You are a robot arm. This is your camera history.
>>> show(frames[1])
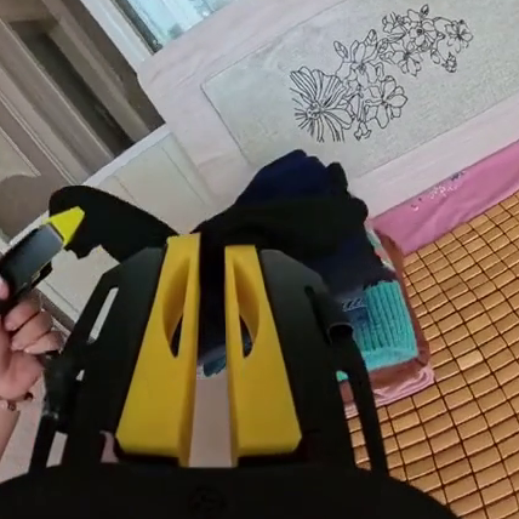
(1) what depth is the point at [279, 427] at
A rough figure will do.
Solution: Approx. 0.06 m
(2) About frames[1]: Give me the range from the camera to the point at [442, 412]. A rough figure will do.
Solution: Approx. 0.48 m
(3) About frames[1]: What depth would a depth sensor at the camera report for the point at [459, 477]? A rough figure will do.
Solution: Approx. 0.40 m
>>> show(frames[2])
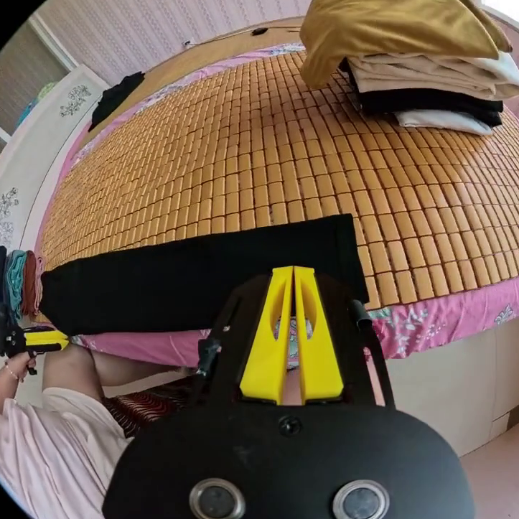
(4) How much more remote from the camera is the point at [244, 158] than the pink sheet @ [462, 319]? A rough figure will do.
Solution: Approx. 0.15 m
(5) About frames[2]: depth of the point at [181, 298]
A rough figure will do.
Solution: Approx. 0.26 m
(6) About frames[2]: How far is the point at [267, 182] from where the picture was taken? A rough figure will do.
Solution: Approx. 0.27 m
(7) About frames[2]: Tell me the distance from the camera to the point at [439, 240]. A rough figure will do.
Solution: Approx. 0.17 m
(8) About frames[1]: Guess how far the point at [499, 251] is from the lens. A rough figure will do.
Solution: Approx. 0.61 m
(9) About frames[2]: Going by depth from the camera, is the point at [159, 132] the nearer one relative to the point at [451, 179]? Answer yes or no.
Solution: No
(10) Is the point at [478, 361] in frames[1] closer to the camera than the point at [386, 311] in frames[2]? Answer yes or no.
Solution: No
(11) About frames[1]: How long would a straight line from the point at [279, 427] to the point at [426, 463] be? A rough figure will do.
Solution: Approx. 0.53 m
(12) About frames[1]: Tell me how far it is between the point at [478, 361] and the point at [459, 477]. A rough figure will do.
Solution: Approx. 0.19 m
